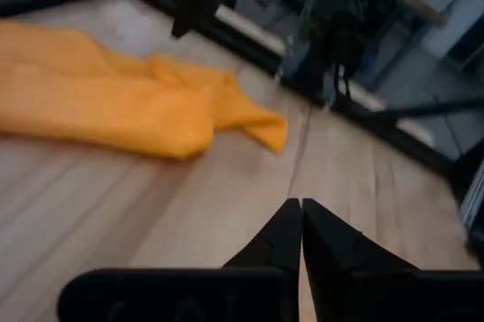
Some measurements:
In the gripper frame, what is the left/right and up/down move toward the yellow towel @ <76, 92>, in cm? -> It's 20.4 cm to the left and 2.6 cm up in the gripper's frame.
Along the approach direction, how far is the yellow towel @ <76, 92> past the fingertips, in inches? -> That'd be 7.3 in.
